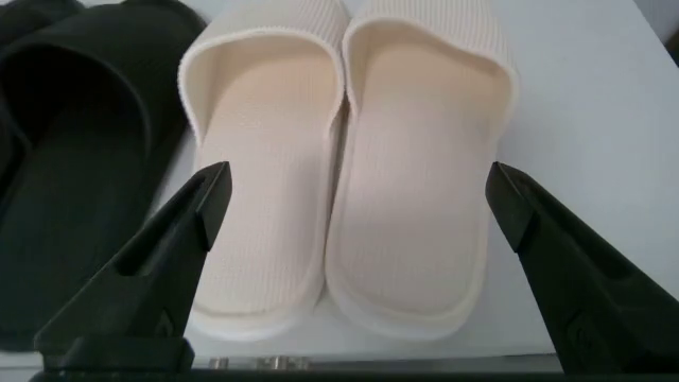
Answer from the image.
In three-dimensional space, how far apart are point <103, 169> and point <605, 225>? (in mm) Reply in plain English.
It comes to 311 mm.
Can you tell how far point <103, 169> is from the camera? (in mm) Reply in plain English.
Close to 225 mm.
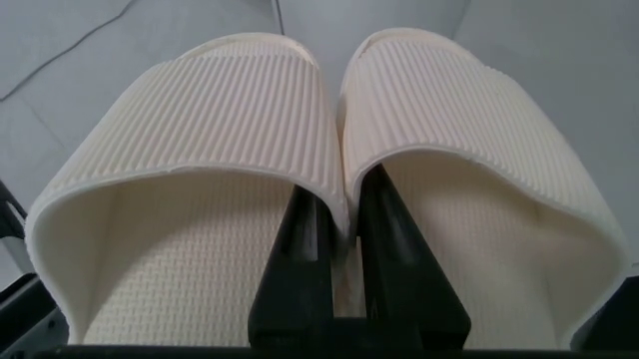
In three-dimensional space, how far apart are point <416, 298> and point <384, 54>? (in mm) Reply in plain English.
It comes to 103 mm.
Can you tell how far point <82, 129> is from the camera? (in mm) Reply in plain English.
Close to 799 mm.
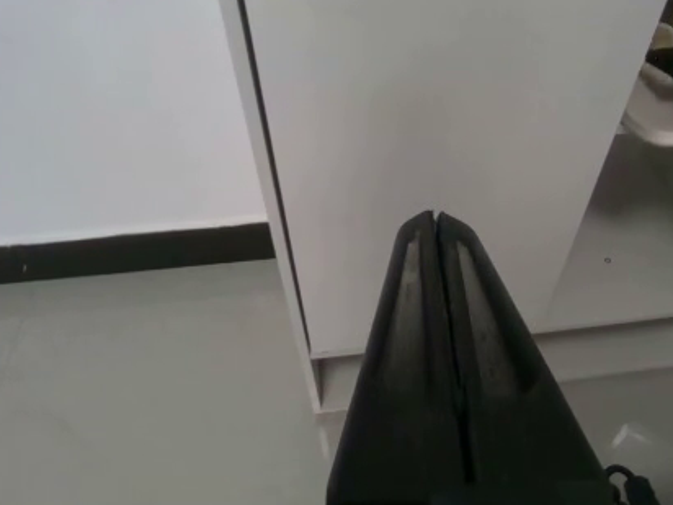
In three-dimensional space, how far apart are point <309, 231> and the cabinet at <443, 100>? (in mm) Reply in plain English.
It comes to 123 mm.
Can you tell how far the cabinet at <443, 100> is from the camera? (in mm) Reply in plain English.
Close to 292 mm.
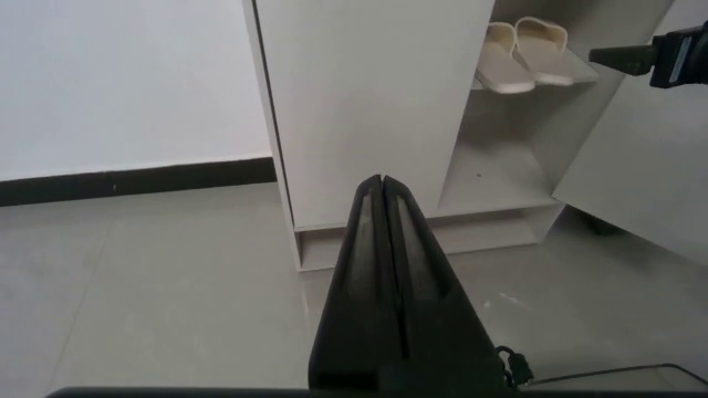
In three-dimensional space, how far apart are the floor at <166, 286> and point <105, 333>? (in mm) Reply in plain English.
It comes to 106 mm.
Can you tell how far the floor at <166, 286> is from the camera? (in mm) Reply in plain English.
Close to 607 mm.
